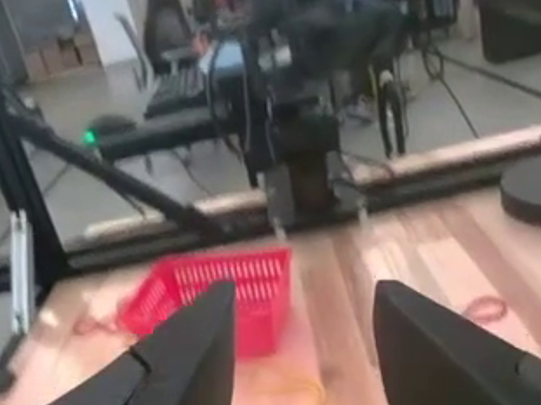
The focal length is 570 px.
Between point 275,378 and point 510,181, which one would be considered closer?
point 275,378

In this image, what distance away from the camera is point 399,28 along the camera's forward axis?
492mm

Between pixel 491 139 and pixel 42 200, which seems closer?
pixel 42 200

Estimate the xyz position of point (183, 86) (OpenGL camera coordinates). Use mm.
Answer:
(-212, 283, -1367)

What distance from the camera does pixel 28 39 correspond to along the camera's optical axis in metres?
3.806

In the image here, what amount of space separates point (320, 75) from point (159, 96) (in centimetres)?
87.1

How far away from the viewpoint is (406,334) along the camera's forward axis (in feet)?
0.295

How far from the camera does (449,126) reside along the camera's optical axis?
3533mm

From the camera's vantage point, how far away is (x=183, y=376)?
6.7cm

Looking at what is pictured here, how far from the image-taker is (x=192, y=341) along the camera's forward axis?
78 mm

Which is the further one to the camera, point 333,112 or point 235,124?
point 235,124

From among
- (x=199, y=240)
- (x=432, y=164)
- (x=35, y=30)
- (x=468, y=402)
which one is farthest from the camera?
(x=35, y=30)

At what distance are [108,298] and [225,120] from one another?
0.642 metres

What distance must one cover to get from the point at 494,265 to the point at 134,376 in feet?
1.830

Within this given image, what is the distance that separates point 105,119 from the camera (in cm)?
129.0

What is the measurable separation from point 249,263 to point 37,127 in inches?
12.24

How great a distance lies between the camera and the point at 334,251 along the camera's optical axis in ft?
2.180

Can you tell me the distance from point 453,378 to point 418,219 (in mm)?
640

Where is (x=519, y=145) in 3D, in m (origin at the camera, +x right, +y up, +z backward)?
(0.349, 0.081, -0.802)

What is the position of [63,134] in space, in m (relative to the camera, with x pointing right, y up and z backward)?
(-0.255, 0.083, -0.686)

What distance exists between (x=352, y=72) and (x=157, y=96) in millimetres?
894

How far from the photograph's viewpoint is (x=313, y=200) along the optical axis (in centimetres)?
73.7

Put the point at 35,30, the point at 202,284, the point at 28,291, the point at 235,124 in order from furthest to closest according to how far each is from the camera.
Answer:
the point at 35,30 → the point at 235,124 → the point at 28,291 → the point at 202,284
